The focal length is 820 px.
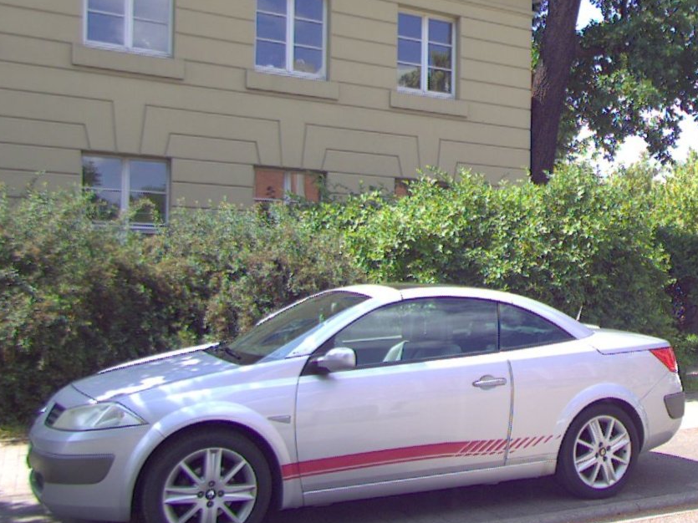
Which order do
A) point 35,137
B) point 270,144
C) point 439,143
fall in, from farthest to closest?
point 439,143 → point 270,144 → point 35,137

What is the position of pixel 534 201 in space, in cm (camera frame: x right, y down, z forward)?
(253, -79, 1103)

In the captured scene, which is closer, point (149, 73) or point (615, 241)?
point (615, 241)

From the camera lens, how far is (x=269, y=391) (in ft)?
15.3

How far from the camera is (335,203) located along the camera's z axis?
12.7m

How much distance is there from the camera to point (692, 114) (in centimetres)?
2075

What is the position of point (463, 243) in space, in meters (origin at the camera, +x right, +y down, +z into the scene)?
(1.50, -0.23, 10.70)

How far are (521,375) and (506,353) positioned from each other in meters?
0.18

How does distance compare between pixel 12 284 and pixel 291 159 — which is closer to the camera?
pixel 12 284

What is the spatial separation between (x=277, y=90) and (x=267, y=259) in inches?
246

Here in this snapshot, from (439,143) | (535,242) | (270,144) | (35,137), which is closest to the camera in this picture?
(535,242)

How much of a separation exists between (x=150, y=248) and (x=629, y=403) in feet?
20.3

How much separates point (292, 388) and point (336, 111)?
36.0 ft

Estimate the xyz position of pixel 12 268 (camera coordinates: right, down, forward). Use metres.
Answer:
(-3.15, 0.08, 8.77)

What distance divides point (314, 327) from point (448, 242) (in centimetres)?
581

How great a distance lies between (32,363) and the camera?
8242mm

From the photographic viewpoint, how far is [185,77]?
565 inches

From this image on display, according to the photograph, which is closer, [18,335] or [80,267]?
[18,335]

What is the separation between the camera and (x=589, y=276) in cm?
1017

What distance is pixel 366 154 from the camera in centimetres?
1537

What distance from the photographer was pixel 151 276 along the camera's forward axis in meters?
9.12

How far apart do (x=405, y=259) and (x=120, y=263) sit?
3391mm

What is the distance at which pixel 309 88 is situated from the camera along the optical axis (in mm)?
14994
